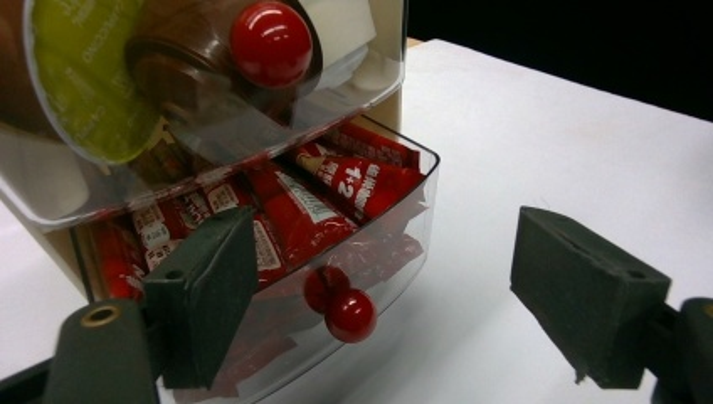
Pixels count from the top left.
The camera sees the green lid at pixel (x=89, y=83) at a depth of 8.3 centimeters.
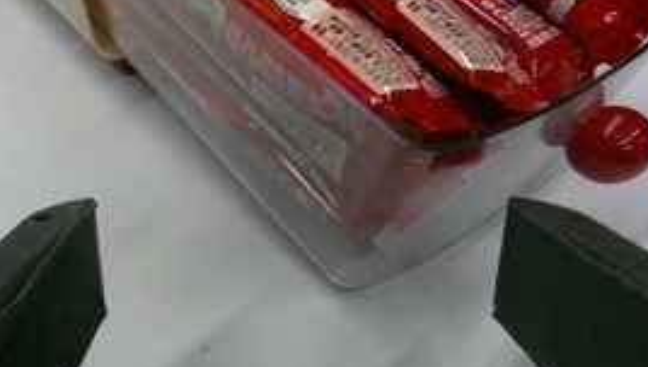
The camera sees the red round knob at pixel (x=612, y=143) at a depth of 12.1 centimeters.
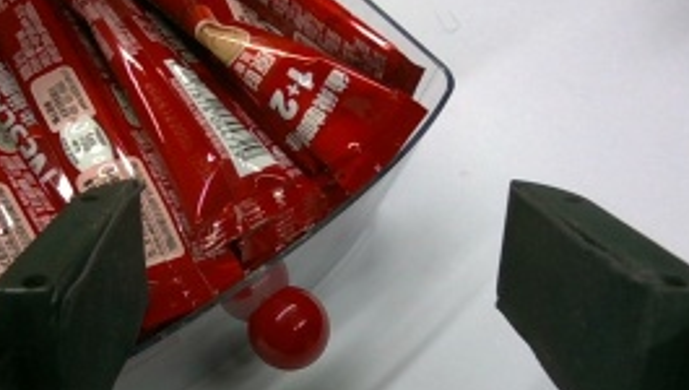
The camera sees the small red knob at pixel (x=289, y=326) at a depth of 12.1 centimeters.
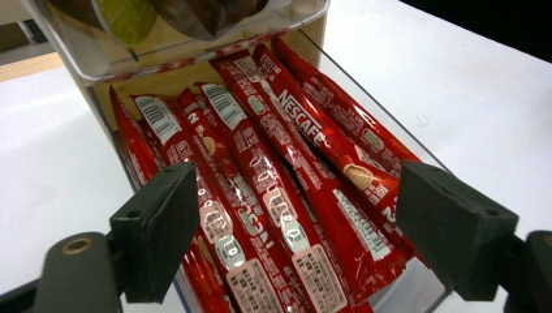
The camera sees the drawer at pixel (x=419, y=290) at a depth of 15.6 centimeters.
